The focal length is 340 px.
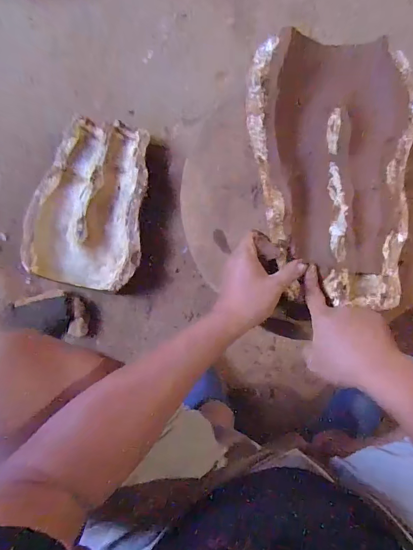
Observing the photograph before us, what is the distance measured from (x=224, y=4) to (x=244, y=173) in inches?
22.77

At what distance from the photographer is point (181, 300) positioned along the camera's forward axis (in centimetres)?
77.3

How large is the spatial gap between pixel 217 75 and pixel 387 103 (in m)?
0.476

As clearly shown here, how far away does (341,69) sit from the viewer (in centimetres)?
48.7

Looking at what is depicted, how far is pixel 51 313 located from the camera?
751 mm

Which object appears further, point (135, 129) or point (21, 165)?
point (21, 165)

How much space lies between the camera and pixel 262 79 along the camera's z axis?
0.470m

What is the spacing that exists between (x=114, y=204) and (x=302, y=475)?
25.15 inches

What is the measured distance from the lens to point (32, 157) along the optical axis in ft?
3.011

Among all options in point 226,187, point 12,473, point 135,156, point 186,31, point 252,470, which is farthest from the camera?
point 186,31

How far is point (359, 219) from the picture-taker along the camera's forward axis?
0.466 metres

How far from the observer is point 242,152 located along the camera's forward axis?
0.523 meters

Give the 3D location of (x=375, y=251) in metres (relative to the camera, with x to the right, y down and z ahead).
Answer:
(0.233, -0.029, 0.449)

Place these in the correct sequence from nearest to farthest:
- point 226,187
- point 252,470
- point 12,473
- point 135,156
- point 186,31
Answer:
point 12,473, point 252,470, point 226,187, point 135,156, point 186,31

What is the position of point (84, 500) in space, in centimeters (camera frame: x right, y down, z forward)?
(-11.1, 21.0, 30.3)

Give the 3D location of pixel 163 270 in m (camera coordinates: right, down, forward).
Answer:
(-0.084, 0.001, 0.784)

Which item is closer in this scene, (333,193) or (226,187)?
(333,193)

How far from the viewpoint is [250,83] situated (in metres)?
0.458

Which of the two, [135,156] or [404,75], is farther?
[135,156]

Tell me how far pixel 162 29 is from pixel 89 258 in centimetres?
54.9

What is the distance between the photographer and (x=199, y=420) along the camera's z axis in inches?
17.02

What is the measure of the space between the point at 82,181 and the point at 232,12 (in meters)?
0.509

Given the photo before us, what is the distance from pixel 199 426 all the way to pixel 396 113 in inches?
19.63
